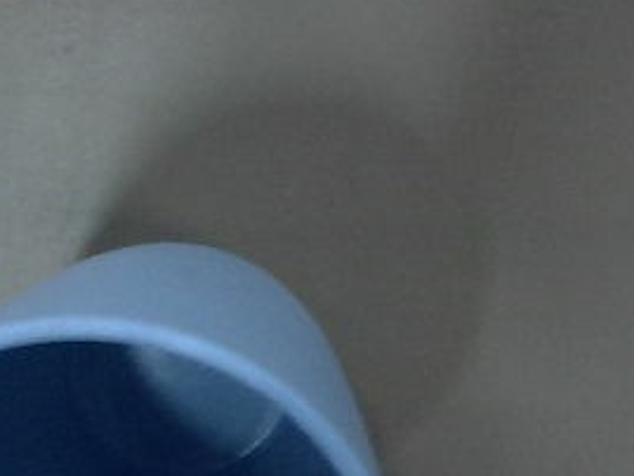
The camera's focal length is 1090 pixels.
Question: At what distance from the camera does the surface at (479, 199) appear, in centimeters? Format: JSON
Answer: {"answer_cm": 23}

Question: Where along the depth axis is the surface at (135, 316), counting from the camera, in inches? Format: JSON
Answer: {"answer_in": 6}

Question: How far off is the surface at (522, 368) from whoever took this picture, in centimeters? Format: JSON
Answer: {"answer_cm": 24}

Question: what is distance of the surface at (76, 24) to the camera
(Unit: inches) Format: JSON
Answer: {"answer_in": 9}

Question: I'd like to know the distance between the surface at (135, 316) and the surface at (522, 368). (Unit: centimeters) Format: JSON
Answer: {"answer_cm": 10}

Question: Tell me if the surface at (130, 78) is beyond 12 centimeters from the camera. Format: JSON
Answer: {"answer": true}

